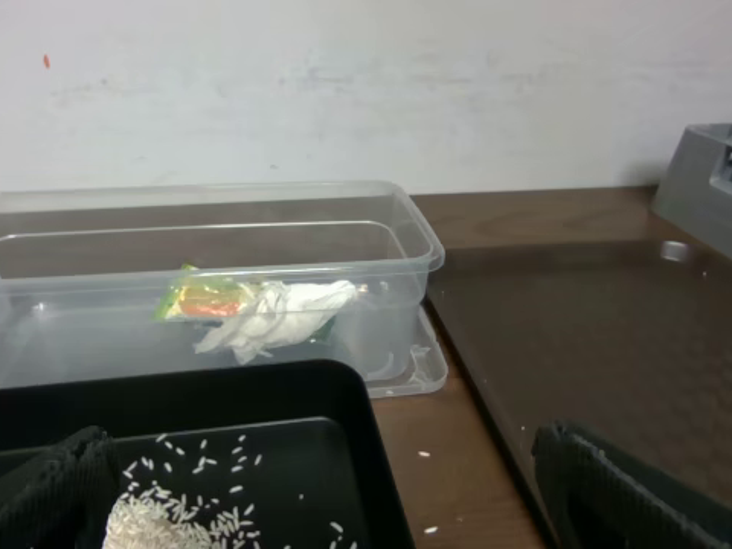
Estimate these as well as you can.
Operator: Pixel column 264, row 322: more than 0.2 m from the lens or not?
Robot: Yes.
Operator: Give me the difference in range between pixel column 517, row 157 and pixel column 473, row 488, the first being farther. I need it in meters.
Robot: 0.371
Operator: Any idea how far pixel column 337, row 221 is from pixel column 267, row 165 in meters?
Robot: 0.226
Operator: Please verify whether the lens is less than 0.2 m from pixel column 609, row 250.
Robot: No.
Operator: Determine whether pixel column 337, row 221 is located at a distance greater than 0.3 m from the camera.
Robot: Yes.
